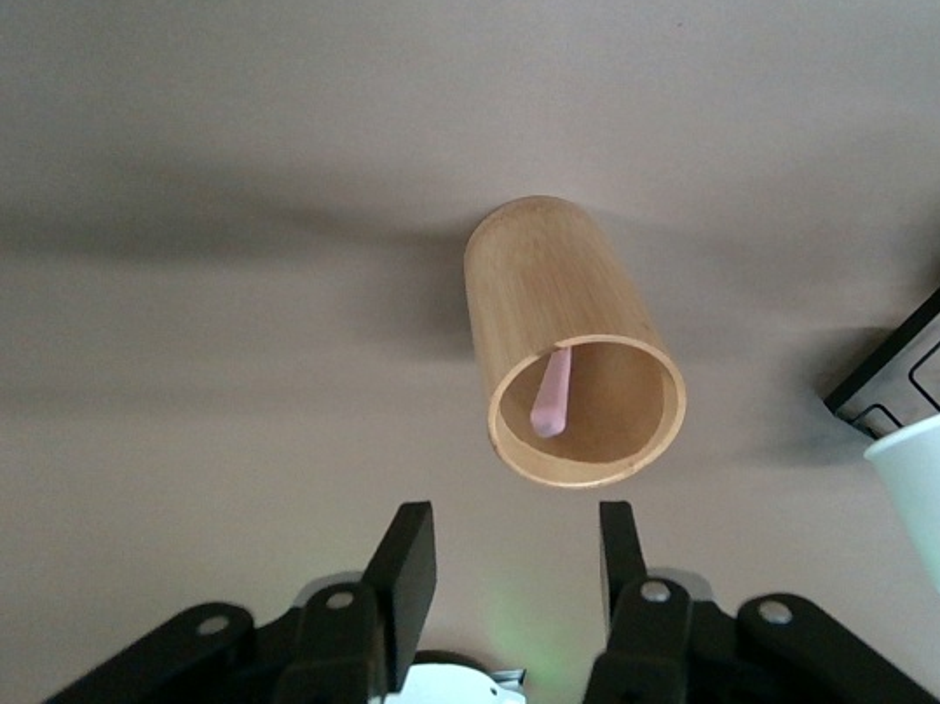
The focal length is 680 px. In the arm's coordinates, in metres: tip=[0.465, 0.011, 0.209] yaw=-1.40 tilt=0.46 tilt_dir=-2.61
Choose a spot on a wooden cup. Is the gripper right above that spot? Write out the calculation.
Wooden cup: pixel (548, 286)
Going straight down, the gripper lands at: (464, 197)
Error right in the picture ≈ 0.029 m
Error up in the picture ≈ -0.004 m
Picture right, in the arm's axes = (cos(yaw), sin(yaw)) = (cos(-1.40), sin(-1.40)) = (0.170, -0.985)
Picture up, in the arm's axes = (-sin(yaw), cos(yaw)) = (0.985, 0.170)
Move = error right × picture right + error up × picture up = 0.029 × (0.170, -0.985) + (-0.004) × (0.985, 0.170) = (0.001, -0.029) m
Goal = tip + move = (0.465, 0.011) + (0.001, -0.029) = (0.466, -0.018) m
Length of the move = √(0.001² + (-0.029)²) = 0.029 m
Lined up (within 0.02 m)? 0.029 ≥ 0.02, so no
